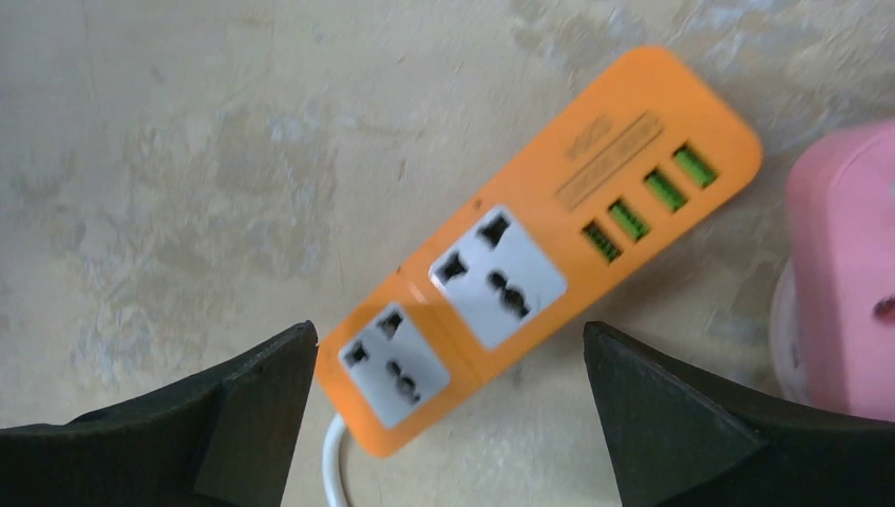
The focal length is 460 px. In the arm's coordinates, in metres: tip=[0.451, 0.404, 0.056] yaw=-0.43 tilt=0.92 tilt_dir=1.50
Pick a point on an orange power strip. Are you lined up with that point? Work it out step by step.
Orange power strip: at (644, 155)
Spot straight below the gripper: (452, 340)
Gap right in the image: about 0.059 m
Gap up in the image: about 0.053 m
Image right, in the arm's axes = (cos(yaw), sin(yaw)) = (cos(-0.43), sin(-0.43)) = (0.909, -0.417)
Image up, in the arm's axes = (-sin(yaw), cos(yaw)) = (0.417, 0.909)
Move = gap right * image right + gap up * image up = 0.059 * (0.909, -0.417) + 0.053 * (0.417, 0.909) = (0.076, 0.024) m
Goal = tip + move = (0.451, 0.404) + (0.076, 0.024) = (0.527, 0.428) m
Length of the move = sqrt(0.076^2 + 0.024^2) = 0.080 m
Lined up (within 0.02 m)? 0.080 >= 0.02, so no
